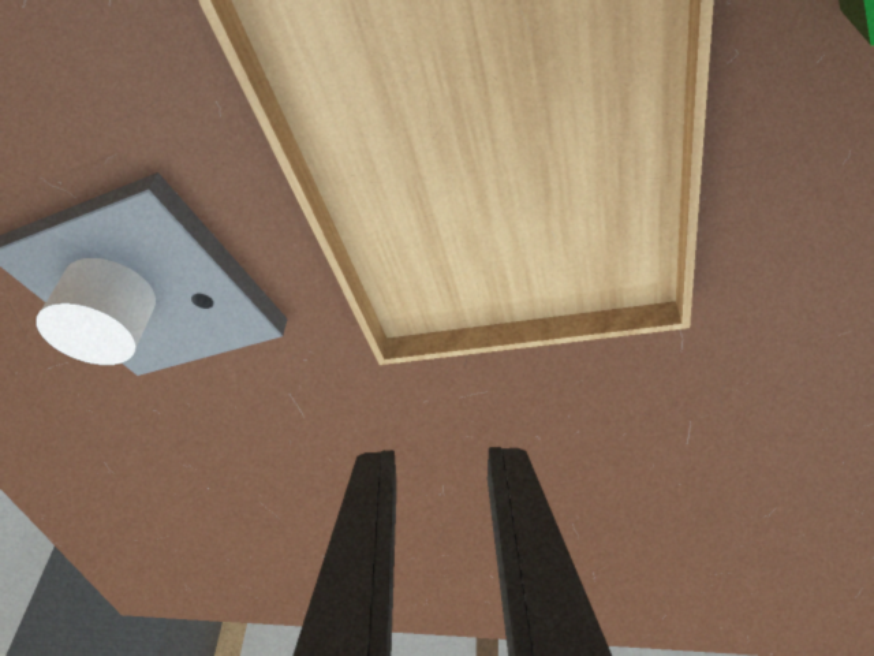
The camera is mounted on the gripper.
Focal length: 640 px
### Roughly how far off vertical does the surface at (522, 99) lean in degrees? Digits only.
90

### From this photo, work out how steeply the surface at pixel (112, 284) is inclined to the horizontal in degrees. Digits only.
90

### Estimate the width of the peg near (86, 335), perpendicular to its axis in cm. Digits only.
2.8

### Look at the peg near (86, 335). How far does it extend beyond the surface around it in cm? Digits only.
1.9

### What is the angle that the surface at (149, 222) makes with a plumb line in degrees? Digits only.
90

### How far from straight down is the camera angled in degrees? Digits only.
49

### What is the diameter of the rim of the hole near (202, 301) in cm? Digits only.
0.7

